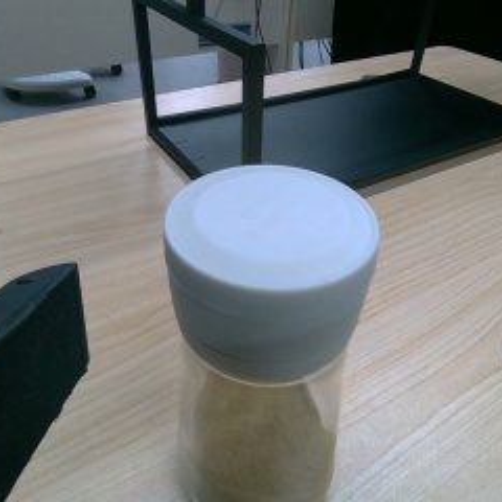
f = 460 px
estimated depth of the white lid near (272, 229) (centimetres) = 14
the white lid near (272, 229) width estimate (centimetres) = 6
